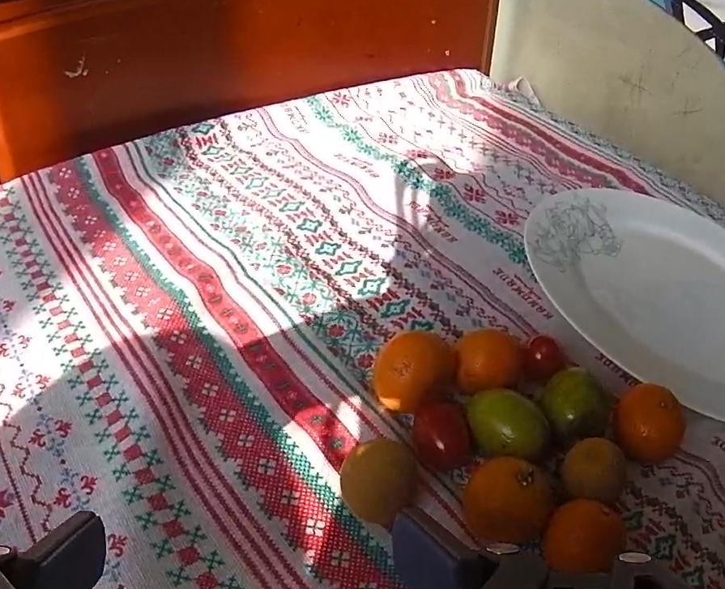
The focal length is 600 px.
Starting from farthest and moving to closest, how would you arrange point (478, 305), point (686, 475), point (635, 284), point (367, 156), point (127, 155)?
point (367, 156) > point (127, 155) > point (635, 284) > point (478, 305) > point (686, 475)

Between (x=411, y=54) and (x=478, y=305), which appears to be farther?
(x=411, y=54)

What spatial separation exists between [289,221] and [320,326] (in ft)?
0.244

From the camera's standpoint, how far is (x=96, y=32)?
12.46 inches

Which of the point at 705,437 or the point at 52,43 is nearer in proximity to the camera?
the point at 705,437

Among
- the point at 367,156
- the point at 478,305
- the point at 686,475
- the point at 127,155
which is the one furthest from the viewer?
the point at 367,156

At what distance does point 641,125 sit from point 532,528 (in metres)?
0.390

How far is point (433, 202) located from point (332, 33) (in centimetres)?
16.8

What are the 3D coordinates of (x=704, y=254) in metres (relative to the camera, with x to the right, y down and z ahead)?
(0.226, -0.033, 0.353)

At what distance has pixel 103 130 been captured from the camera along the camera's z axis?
13.97 inches

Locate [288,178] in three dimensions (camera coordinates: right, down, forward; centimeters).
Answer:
(-4.2, -6.9, 35.2)

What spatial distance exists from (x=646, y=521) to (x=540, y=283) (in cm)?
12.4

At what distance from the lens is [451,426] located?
214 mm

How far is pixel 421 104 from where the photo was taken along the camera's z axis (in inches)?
18.56

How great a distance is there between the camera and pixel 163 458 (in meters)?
0.200

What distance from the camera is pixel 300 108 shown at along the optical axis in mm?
422

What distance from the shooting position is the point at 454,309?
11.15 inches

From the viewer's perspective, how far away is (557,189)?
0.395 m

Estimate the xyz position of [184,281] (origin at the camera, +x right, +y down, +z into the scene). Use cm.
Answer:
(-8.2, -0.7, 27.4)

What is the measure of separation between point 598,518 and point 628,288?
0.170 m

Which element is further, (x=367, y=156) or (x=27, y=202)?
(x=367, y=156)

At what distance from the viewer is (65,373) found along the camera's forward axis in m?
0.227

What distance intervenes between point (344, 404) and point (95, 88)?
0.256 metres
